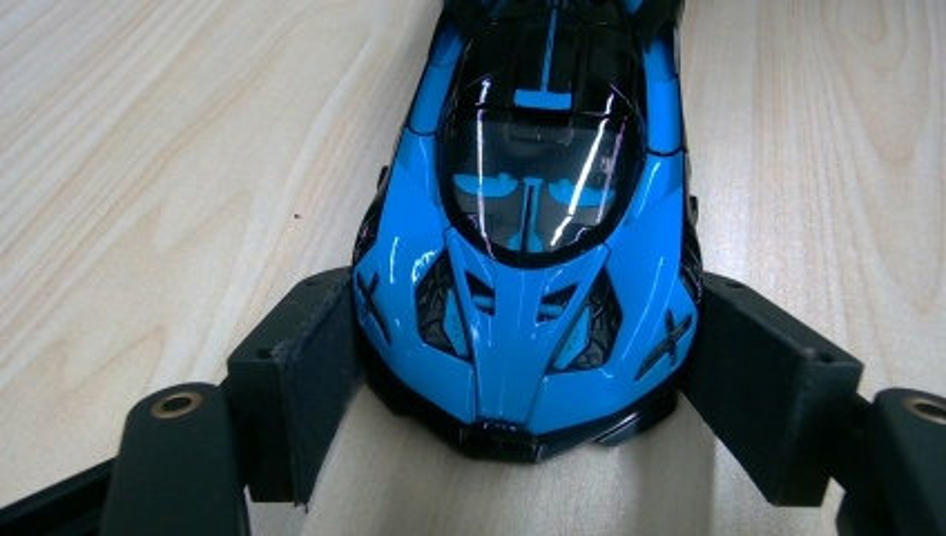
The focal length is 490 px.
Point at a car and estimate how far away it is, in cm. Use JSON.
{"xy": [527, 269], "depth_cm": 8.3}
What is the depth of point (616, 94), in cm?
9.3
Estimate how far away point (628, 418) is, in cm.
7.9
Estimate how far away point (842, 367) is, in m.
0.059
